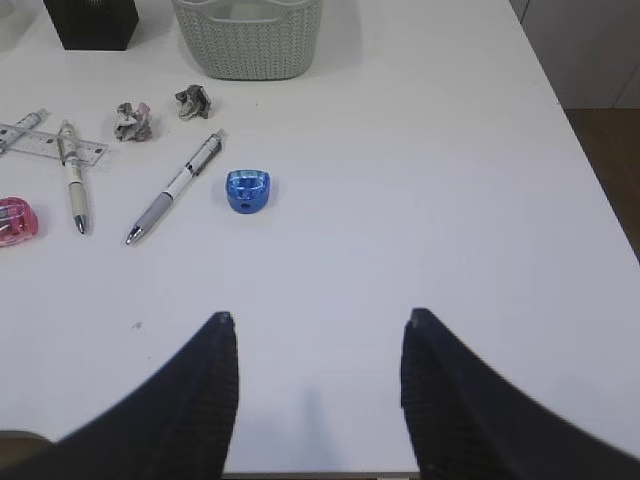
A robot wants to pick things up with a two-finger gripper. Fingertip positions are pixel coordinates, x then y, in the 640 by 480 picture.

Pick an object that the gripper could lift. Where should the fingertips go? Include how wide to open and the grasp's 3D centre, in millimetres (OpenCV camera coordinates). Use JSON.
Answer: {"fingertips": [[94, 130], [171, 126]], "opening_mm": 73, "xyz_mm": [-183, -90, 481]}

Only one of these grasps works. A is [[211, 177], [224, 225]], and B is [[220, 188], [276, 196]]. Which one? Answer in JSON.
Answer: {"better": "B", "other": "slips"}

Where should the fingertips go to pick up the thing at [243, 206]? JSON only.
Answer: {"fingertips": [[215, 195], [282, 194]]}

